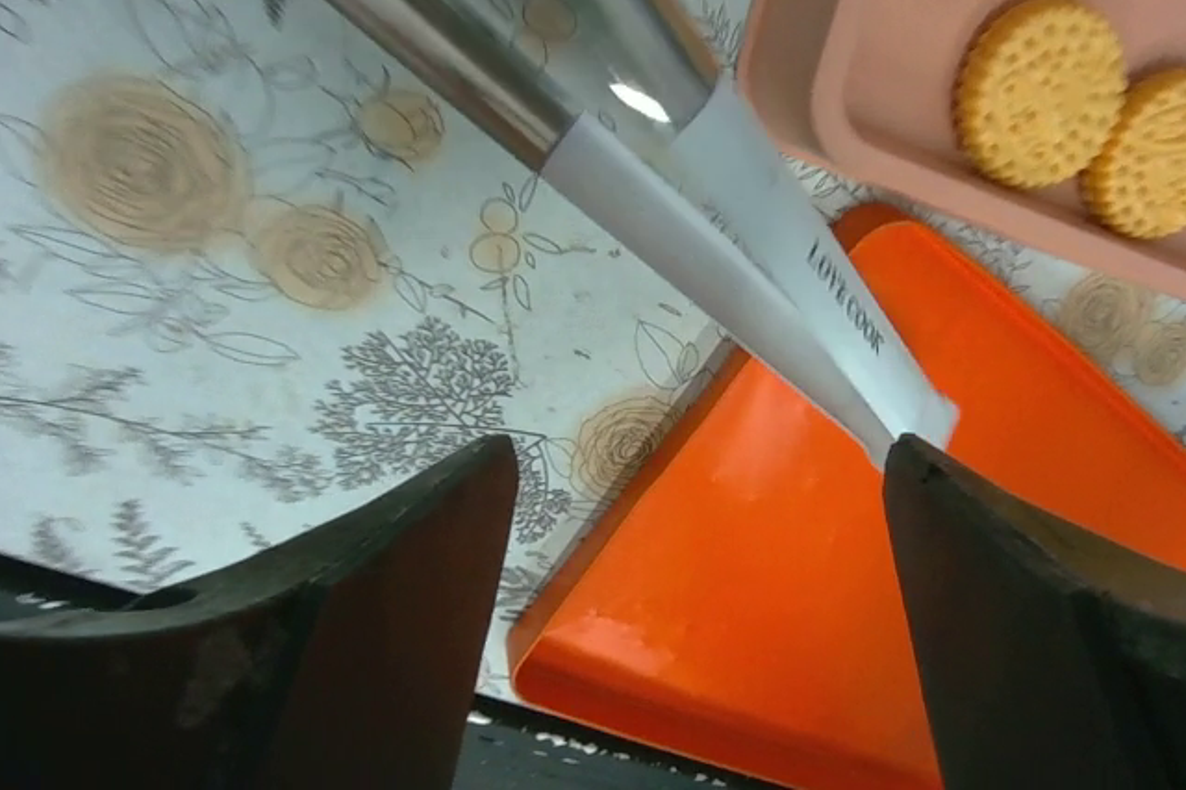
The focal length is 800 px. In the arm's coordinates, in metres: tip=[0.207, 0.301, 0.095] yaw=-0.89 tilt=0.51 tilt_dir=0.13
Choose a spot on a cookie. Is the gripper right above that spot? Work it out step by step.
Cookie: pixel (1038, 84)
Spot straight below the gripper: (612, 289)
Error right in the image ≈ 0.108 m
Error up in the image ≈ 0.054 m
Image right, in the arm's axes = (cos(yaw), sin(yaw)) = (cos(-0.89), sin(-0.89)) = (0.629, -0.777)
Image up, in the arm's axes = (-sin(yaw), cos(yaw)) = (0.777, 0.629)
Move = error right × image right + error up × image up = 0.108 × (0.629, -0.777) + 0.054 × (0.777, 0.629) = (0.110, -0.050) m
Target = tip + move = (0.207, 0.301) + (0.110, -0.050) = (0.317, 0.251) m
Length of the move = √(0.110² + (-0.050)²) = 0.121 m
Lined up (within 0.02 m)? 0.121 ≥ 0.02, so no
